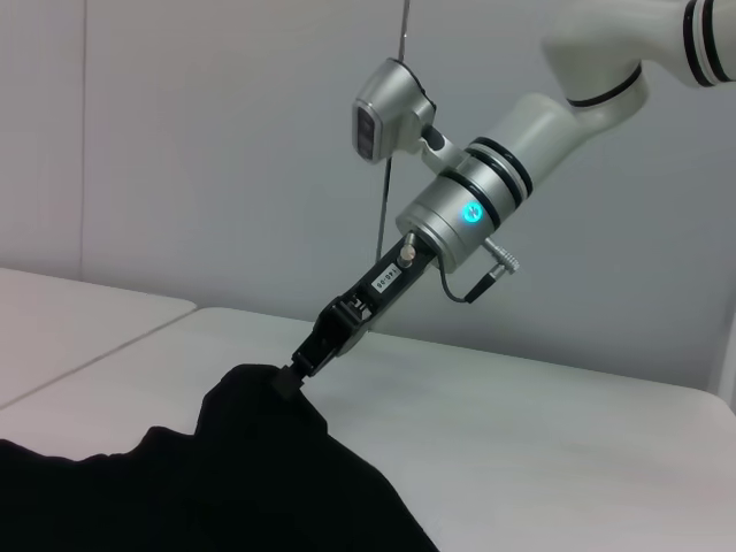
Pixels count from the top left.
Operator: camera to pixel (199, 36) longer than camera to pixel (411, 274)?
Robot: yes
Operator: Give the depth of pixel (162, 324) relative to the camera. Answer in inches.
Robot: Roughly 29.9 inches.
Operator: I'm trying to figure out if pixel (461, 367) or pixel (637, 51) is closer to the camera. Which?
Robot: Pixel (637, 51), I think.
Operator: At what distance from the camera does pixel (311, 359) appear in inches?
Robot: Approximately 20.0 inches.
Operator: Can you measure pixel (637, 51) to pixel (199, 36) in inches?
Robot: My estimate is 20.7 inches.
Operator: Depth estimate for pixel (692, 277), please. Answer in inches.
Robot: Estimated at 30.0 inches.
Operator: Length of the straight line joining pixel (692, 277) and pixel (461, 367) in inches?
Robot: About 10.7 inches.
